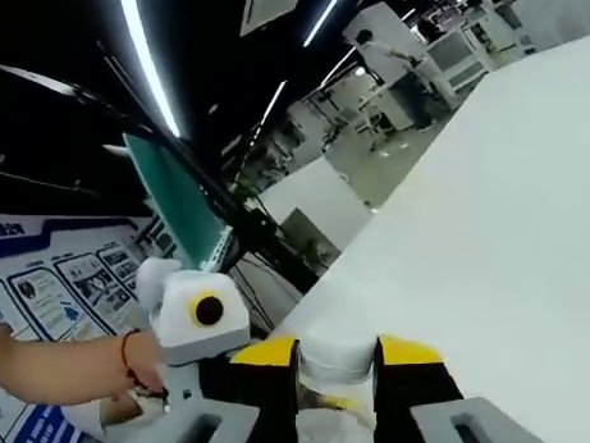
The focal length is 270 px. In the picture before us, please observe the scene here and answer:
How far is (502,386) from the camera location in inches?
4.44

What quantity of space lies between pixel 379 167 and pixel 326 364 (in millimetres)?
3560

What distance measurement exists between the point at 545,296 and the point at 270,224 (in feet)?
1.548

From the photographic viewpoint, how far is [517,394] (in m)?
0.098

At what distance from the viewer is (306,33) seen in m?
4.296

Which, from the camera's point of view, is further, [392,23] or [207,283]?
[392,23]

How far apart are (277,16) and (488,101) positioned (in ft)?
11.495

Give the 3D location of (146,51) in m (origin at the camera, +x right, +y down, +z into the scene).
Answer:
(-1.385, -1.470, 1.784)

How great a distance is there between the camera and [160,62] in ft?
8.080

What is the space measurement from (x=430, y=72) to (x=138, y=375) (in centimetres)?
349.4

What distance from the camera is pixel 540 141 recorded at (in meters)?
0.233

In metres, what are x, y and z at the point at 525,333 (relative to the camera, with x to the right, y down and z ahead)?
(0.157, 0.082, 0.125)

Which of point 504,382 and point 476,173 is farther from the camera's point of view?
point 476,173

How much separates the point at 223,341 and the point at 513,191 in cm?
32.9

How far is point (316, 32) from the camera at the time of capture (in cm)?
443.8

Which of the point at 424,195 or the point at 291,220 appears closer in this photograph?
the point at 424,195

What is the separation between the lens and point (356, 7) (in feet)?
13.542

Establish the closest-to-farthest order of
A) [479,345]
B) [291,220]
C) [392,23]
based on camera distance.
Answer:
[479,345] → [291,220] → [392,23]

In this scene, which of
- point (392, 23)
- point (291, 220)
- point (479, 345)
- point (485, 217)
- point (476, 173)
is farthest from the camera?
point (392, 23)

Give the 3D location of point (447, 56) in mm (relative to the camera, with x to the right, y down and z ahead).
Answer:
(1381, -1568, 1896)

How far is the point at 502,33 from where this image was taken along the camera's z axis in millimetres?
2766

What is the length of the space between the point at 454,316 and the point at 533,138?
0.918 feet

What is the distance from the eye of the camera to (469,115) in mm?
479
